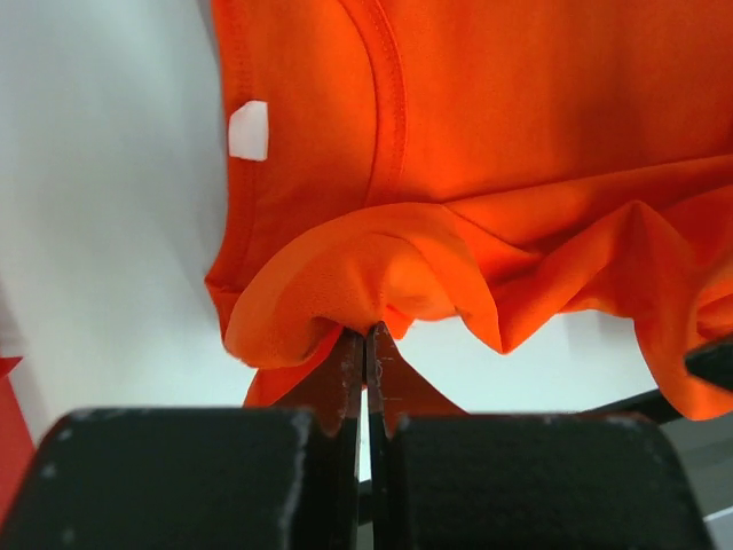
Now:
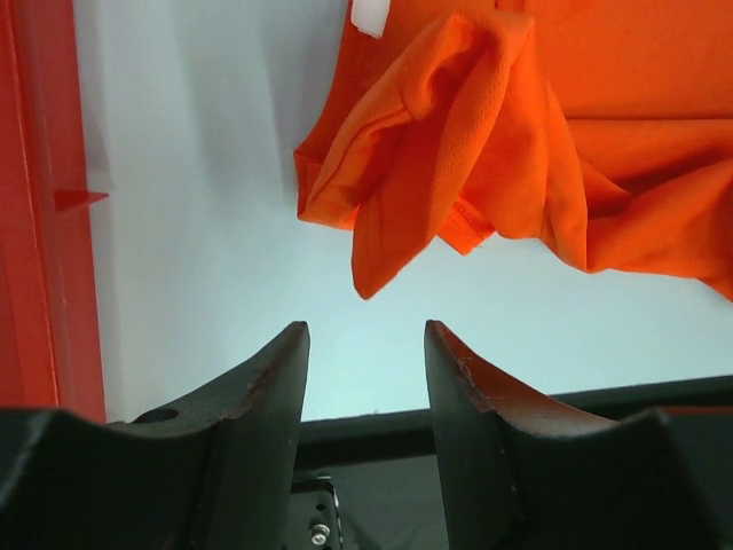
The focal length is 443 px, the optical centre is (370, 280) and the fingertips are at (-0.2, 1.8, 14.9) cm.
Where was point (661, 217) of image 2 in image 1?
[567, 277]
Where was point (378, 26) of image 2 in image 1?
[261, 150]
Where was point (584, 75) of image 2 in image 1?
[480, 154]
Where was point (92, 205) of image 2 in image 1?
[10, 374]
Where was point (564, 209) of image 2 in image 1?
[471, 317]
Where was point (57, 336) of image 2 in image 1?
out of view
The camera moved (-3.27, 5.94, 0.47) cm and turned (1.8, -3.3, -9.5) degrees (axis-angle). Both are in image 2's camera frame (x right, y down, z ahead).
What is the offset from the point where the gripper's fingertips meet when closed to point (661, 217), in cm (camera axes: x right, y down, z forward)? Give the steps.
In image 1: (567, 277)
Lens distortion: small
With the camera's turn undone = (567, 277) rotated by (-1.8, 3.3, 9.5) degrees = (595, 327)
Disparity in y = 327 - 217 = 110 px
Pixels from centre = 327 - 280 = 47 px
Depth = (focal length · move down - pixels from centre · move ahead) / disparity = (443 · 5.94 - 47 · 0.47) / 110 = (2631.42 - 22.09) / 110 = 2609.33 / 110 = 23.7 cm
Right of the camera ≈ 15.8 cm
Down from the camera ≈ -3.4 cm
Offset = (right, down, depth) - fingertips = (15.8, -3.4, 23.7) - (-0.2, 1.8, 14.9) = (16.0, -5.2, 8.8) cm
Between the fingers? no
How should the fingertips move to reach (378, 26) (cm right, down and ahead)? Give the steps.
In image 1: (261, 150)
Lens distortion: small
With the camera's turn undone = (261, 150) rotated by (-1.8, 3.3, 9.5) degrees = (310, 153)
Disparity in y = 153 - 26 = 127 px
Pixels from centre = 153 - 280 = -127 px
Depth = (focal length · move down - pixels from centre · move ahead) / disparity = (443 · 5.94 - (-127) · 0.47) / 127 = (2631.42 - (-59.69)) / 127 = 2691.11 / 127 = 21.2 cm
Right of the camera = (x - centre x) · depth / focal length = (378 - 370) · 21.2 / 443 = 0.4 cm
Down from the camera = (y - centre y) · depth / focal length = (26 - 280) · 21.2 / 443 = -12.2 cm
Offset = (right, down, depth) - fingertips = (0.4, -12.2, 21.2) - (-0.2, 1.8, 14.9) = (0.6, -14.0, 6.3) cm
Between the fingers? no
